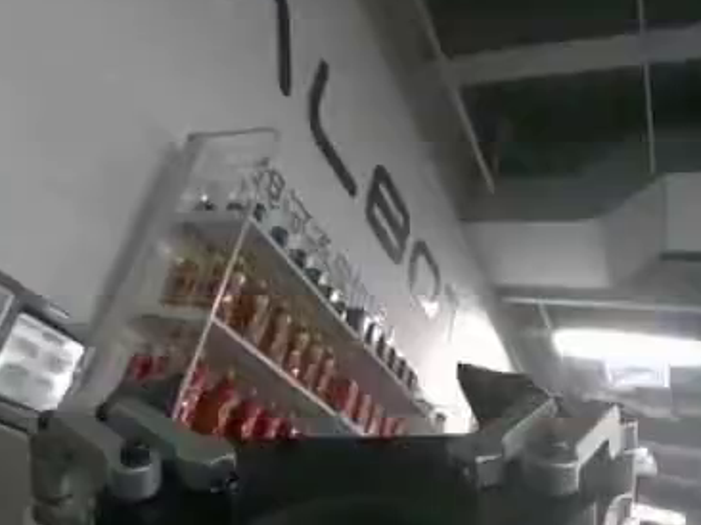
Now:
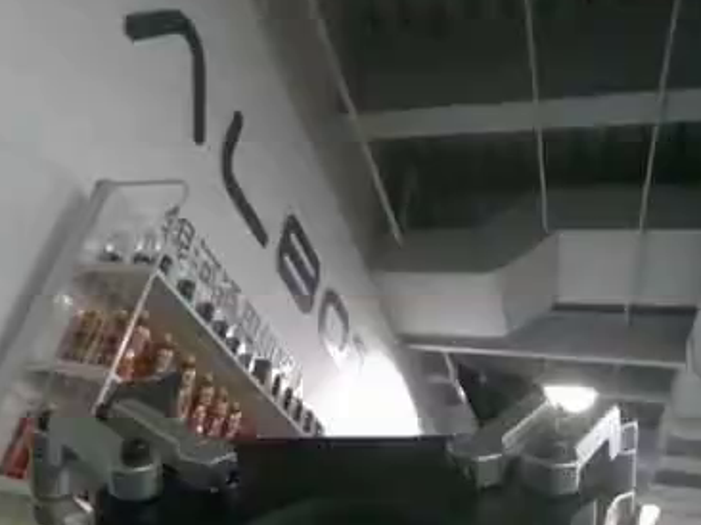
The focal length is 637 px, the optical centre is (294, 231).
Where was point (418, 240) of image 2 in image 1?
[512, 187]
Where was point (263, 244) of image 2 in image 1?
[352, 194]
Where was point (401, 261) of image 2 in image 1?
[493, 210]
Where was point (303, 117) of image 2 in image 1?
[390, 64]
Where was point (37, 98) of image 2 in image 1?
[131, 55]
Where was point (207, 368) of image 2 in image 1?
[302, 315]
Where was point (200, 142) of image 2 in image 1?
[286, 94]
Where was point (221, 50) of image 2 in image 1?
[304, 0]
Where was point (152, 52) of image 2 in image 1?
[236, 4]
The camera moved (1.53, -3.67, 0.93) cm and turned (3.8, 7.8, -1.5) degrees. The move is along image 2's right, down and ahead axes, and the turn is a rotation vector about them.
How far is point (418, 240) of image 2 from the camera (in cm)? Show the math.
Match in image 1: (512, 187)
Lens distortion: small
Without the rotation = (512, 187) rotated by (-3.8, -7.8, 1.5) degrees = (419, 235)
Parallax in y = 235 - 240 = -5 px, too small to triangulate
Depth: about 536.7 cm
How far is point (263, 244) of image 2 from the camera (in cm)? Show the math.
Match in image 1: (352, 194)
Lens distortion: small
Without the rotation = (352, 194) rotated by (-3.8, -7.8, 1.5) degrees = (265, 237)
Parallax in y = 237 - 244 = -7 px, too small to triangulate
Depth: about 343.0 cm
